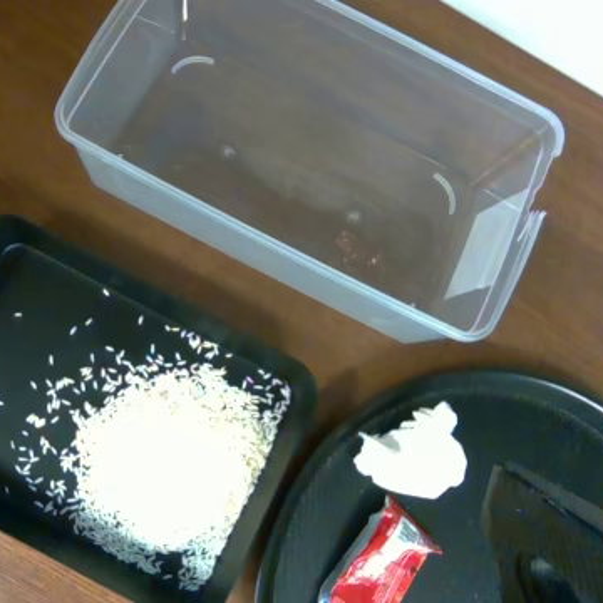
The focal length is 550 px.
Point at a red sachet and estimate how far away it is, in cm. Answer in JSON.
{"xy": [376, 572], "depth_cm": 38.3}
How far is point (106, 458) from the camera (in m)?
0.394
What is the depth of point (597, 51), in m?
0.482
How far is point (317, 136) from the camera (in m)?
0.470
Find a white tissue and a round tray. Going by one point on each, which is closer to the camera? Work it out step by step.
White tissue: at (412, 459), depth ≈ 38.1 cm
Round tray: at (538, 426), depth ≈ 43.2 cm
Compare the depths: 38.1 < 43.2
Answer: white tissue
